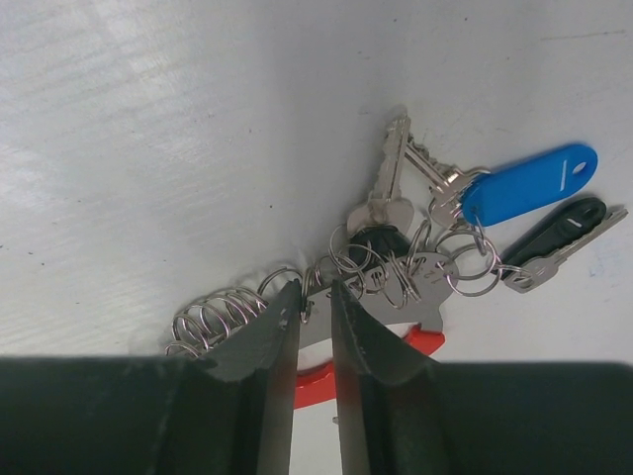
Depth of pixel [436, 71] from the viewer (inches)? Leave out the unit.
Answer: 4.5
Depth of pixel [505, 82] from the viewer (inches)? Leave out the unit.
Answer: 4.7
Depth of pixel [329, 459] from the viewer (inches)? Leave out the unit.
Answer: 12.4
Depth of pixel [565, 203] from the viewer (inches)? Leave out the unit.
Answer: 6.0
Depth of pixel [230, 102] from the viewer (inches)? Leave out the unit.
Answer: 4.3
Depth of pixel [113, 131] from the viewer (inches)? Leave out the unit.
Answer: 4.3
